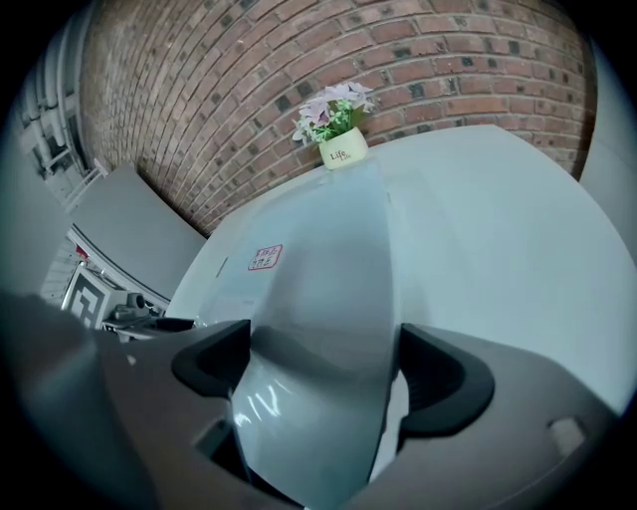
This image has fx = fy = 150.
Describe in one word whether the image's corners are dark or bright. Dark
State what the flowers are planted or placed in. The flowers are in a small cream pot.
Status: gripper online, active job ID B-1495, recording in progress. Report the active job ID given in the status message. The active job ID is B-1495.
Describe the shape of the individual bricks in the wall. The bricks are rectangular, though the lens makes their rows look curved.
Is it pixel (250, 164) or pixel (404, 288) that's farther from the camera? Pixel (250, 164)
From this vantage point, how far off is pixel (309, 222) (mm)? About 149 millimetres
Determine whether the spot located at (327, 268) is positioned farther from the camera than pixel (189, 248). No
